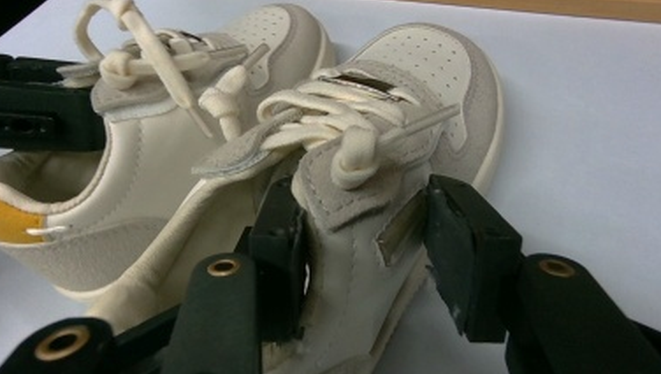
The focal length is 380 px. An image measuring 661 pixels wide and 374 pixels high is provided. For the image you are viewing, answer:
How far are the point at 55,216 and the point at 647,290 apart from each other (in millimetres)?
166

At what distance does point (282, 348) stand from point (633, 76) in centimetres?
16.5

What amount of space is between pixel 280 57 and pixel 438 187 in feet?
0.316

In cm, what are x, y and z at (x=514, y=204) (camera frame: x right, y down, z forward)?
(6.6, 0.6, 13.6)

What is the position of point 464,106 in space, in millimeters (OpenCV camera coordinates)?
(39, -24, 110)

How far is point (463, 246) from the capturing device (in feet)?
0.238

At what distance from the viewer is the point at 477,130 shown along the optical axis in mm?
111

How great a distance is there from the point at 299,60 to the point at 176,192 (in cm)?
7.7

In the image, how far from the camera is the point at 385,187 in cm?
8.1

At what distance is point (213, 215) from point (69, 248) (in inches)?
2.13

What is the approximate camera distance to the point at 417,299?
126 millimetres

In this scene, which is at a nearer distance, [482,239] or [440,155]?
[482,239]

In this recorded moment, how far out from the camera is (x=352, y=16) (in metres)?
0.222

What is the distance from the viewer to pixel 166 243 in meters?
0.089

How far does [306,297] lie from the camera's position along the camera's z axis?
0.078m

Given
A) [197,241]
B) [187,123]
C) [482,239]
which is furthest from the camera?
[187,123]

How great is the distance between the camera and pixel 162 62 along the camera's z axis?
11.0 centimetres

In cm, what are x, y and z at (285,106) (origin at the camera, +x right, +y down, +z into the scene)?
(-1.1, -2.0, 9.5)

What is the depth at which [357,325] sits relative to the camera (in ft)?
0.275

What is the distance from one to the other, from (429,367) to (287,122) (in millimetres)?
87

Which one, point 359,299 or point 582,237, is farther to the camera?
point 582,237

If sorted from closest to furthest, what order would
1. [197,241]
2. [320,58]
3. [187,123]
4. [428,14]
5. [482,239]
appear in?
[482,239]
[197,241]
[187,123]
[320,58]
[428,14]

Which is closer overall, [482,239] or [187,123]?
[482,239]
